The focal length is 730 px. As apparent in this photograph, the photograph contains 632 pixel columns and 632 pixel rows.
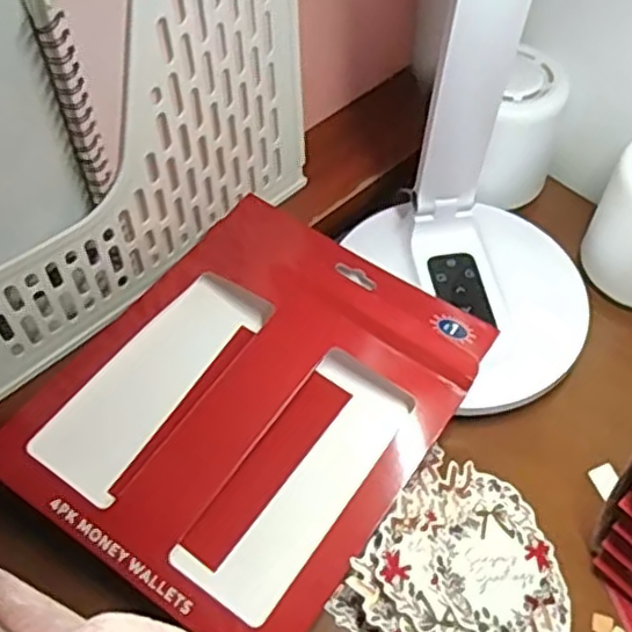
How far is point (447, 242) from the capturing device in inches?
18.73

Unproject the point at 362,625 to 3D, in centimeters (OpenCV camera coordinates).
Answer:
(2.3, 15.7, 36.4)

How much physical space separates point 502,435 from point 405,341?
80 millimetres

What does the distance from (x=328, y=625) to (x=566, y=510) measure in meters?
0.147

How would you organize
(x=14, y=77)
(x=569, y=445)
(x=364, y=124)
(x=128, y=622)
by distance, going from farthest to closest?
(x=364, y=124) > (x=569, y=445) > (x=14, y=77) > (x=128, y=622)

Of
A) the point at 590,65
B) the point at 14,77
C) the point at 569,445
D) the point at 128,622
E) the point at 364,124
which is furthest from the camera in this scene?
the point at 364,124

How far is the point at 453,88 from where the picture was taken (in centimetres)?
38.9

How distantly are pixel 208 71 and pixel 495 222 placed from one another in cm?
20.4

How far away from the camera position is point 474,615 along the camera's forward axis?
35.4 cm

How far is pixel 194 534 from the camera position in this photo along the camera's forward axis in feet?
1.234

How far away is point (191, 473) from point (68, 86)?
199 millimetres

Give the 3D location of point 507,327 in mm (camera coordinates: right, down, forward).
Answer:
(117, 7, 441)

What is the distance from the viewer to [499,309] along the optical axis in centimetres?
44.9

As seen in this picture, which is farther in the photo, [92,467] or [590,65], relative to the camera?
[590,65]

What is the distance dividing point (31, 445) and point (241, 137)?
21.7 cm

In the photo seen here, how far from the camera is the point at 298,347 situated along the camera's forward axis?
1.361 feet

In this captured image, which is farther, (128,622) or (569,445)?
(569,445)

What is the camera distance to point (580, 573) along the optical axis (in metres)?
0.381

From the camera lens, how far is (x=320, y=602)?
1.182 feet

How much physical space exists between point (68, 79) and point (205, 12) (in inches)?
3.21

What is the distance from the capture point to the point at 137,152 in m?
0.395

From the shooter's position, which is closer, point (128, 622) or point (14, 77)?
point (128, 622)

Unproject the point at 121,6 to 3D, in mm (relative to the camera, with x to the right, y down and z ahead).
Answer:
(-87, -139, 339)
